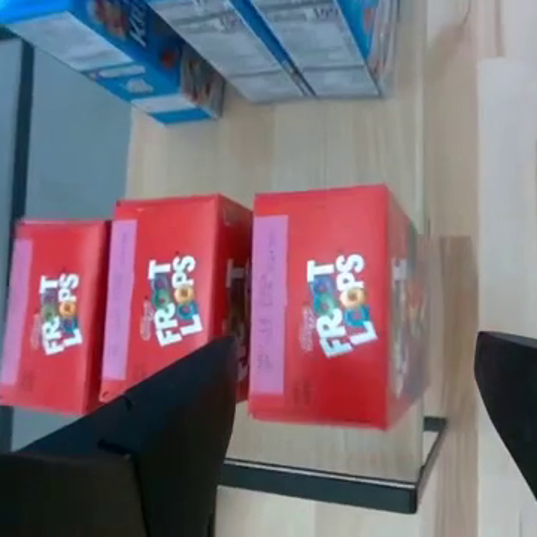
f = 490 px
the blue cereal box at x=334, y=32 distance from fingertips:
16 centimeters
tool tip to the red box at x=49, y=367:
12 centimeters
